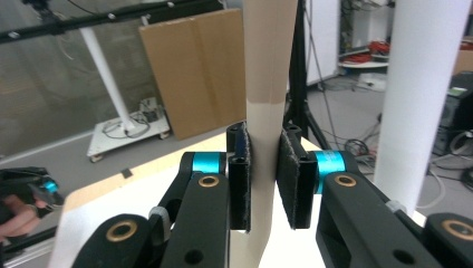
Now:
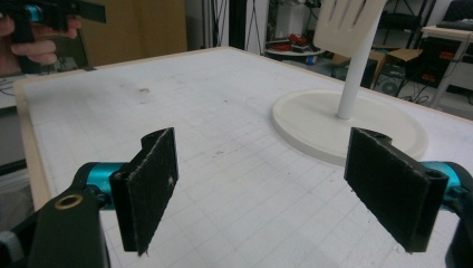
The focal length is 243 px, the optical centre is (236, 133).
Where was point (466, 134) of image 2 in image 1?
out of view
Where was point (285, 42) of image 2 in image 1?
[364, 53]
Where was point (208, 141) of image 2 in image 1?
out of view
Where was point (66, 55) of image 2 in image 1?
[148, 96]
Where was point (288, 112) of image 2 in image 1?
out of view
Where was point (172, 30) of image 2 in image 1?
[234, 66]
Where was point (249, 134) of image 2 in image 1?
out of view
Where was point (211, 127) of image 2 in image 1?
out of view
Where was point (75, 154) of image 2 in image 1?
out of view
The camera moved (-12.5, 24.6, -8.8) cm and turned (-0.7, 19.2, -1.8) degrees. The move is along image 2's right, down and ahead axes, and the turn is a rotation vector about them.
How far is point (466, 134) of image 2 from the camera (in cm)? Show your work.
Match in image 1: out of view, so can't triangulate
Estimated depth ≈ 33.9 cm
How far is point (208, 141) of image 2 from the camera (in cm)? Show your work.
Match in image 1: out of view, so can't triangulate
Estimated depth ≈ 30.9 cm
